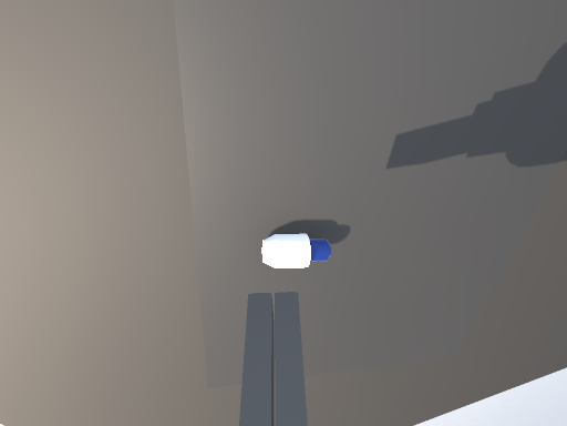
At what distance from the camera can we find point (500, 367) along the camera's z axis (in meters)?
0.325

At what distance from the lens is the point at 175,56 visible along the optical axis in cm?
13.6

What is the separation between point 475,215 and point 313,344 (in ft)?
0.496

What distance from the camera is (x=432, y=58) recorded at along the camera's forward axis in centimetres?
15.5

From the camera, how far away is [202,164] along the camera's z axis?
0.162m

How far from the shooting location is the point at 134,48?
5.22 inches

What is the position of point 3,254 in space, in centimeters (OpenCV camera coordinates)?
(-14.8, 2.2, 16.9)

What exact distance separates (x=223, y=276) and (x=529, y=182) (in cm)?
20.7

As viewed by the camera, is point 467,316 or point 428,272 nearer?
point 428,272

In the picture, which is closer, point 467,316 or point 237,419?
point 467,316

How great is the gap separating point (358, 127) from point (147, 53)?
0.341 feet

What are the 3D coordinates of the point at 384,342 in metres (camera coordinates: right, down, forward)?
(0.085, 0.108, 0.267)

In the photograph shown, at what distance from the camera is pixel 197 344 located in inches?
9.04

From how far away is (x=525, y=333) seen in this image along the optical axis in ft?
0.984

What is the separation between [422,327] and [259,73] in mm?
237

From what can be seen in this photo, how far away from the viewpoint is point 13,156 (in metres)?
0.145

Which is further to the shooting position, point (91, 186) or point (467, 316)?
point (467, 316)
